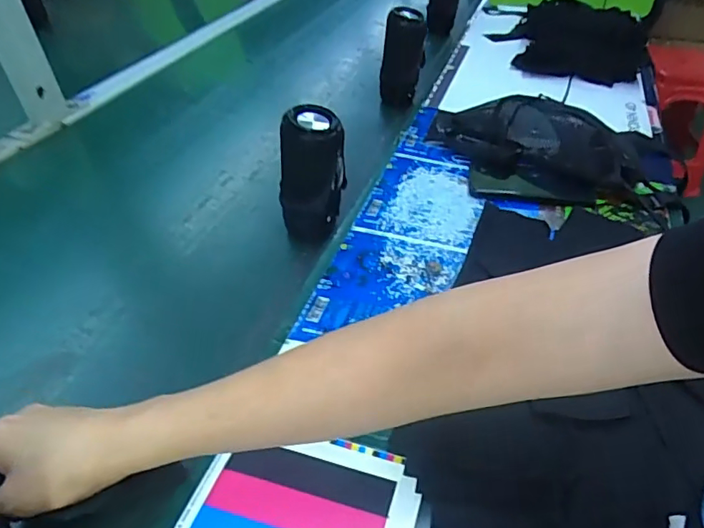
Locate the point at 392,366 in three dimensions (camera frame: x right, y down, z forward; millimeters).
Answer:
(25, 61, 303)

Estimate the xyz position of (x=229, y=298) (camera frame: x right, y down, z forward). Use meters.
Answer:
(-0.122, 0.034, 0.529)

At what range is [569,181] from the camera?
638 mm

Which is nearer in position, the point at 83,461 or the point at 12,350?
the point at 83,461

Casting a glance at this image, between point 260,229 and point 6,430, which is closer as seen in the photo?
point 6,430

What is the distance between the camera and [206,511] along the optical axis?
0.370m

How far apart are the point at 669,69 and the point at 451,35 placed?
87.6 centimetres

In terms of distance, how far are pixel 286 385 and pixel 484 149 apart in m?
0.491

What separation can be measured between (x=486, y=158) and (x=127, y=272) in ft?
1.521

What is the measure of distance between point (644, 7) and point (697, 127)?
0.699 meters

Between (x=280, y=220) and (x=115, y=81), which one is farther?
(x=115, y=81)

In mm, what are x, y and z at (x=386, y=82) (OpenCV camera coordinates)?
(56, -285, 784)

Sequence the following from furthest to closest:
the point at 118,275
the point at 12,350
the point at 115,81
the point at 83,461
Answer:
the point at 115,81, the point at 118,275, the point at 12,350, the point at 83,461

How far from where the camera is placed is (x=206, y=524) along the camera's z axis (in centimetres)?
36.5

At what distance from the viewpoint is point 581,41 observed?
34.43 inches

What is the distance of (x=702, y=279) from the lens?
0.719 ft

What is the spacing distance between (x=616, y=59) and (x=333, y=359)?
88.3 centimetres

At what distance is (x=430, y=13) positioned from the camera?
0.982 meters

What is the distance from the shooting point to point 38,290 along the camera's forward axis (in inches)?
21.66

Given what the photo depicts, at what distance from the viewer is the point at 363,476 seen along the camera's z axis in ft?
1.260

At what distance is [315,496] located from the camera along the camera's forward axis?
14.75 inches

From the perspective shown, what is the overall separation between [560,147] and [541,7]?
396 millimetres

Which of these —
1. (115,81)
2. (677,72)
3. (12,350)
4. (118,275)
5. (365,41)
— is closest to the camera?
(12,350)
